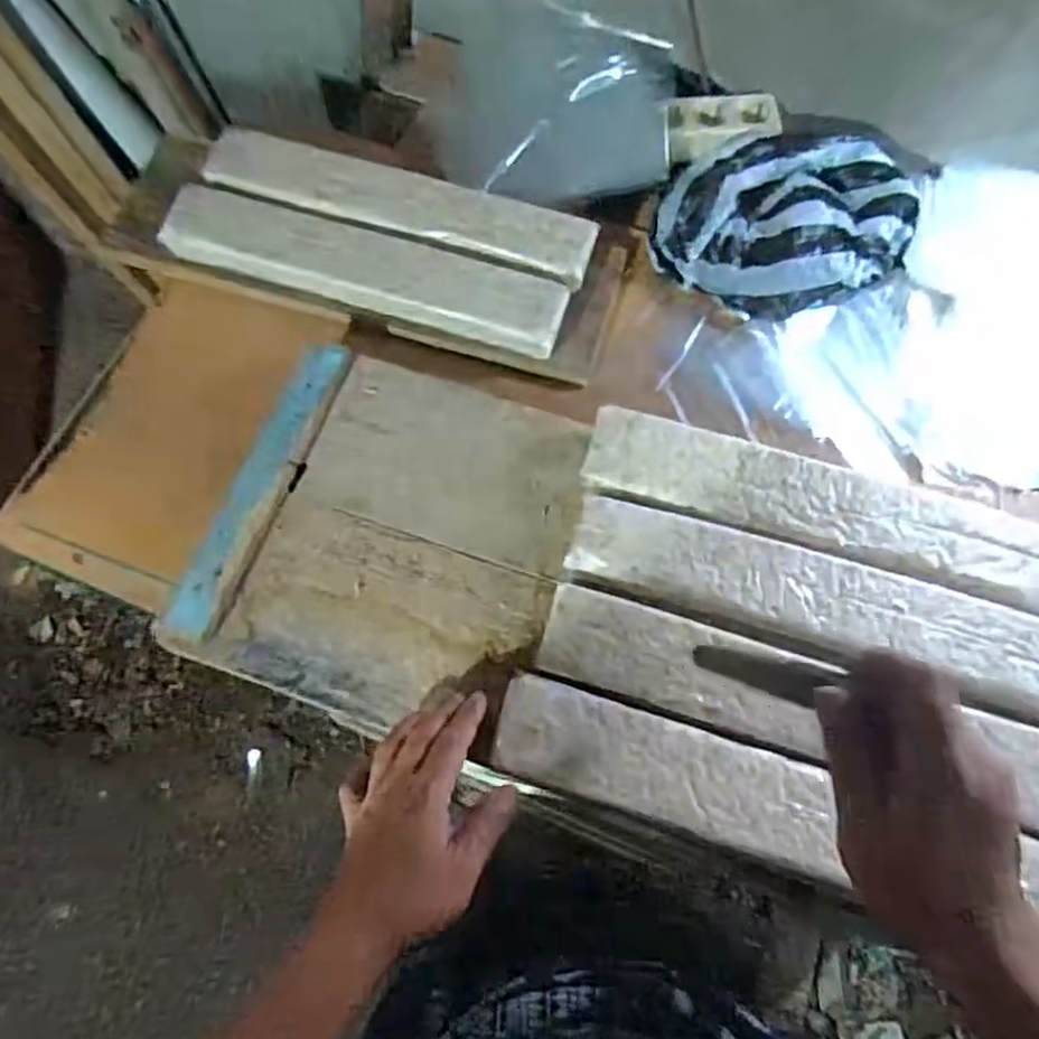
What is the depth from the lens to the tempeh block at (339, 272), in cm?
66.6
